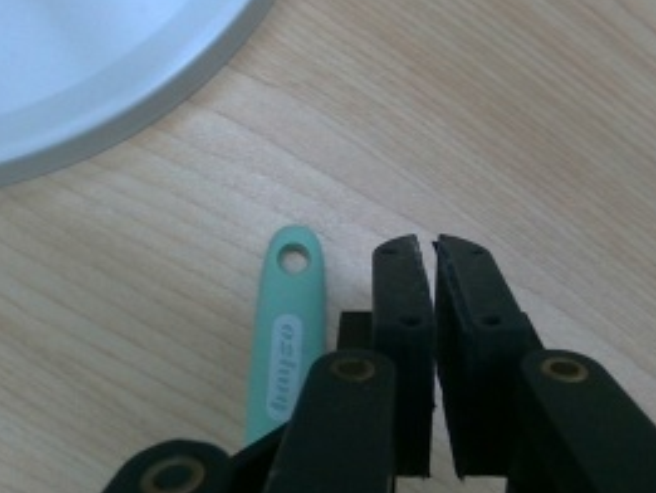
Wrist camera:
Determine whether the spatula handle seen at (285, 323) is located at a distance greater than 4 inches from the camera. (yes/no)
yes
how far away is pixel (237, 51) from the spatula handle seen at (285, 323)
Give it in inches.
3.0 inches
So how far away from us is pixel (31, 197) in this picture in inches?
5.8 inches
Can you estimate how far pixel (149, 124) is from pixel (290, 215) in inches?
1.8 inches
Estimate depth: pixel (358, 247). Give it in inches.
5.7 inches
Please report the distance between the lens and pixel (237, 51). Give it in inches.
6.1 inches
Please estimate how far pixel (632, 227) lies from pixel (31, 197). Give it in inches.
6.3 inches
Tell me the distance from the camera to pixel (632, 227). Give it in inches.
5.8 inches
